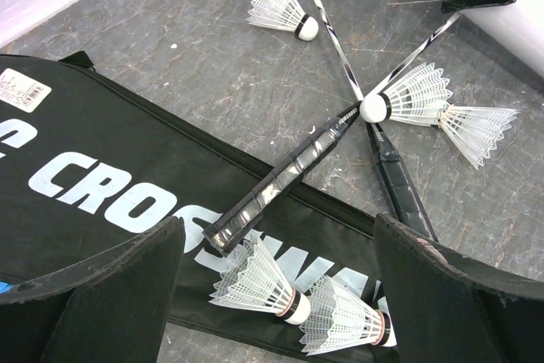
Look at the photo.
Operator: Going by the photo, to move the bag @ 82,162 to where the white shuttlecock @ 280,20 is, would you go right or left?
Robot: Right.
Operator: Where is the racket handle @ 227,231 relative to the bag @ 82,162 in the image, left or right?
Robot: Right.
Operator: To get to the bag @ 82,162, does the racket handle @ 227,231 need to travel up or down in the frame?
Robot: Up.
Operator: The white shuttlecock @ 280,20 is the goal: which vertical direction on screen gets the racket handle @ 227,231 there?
Robot: Up.
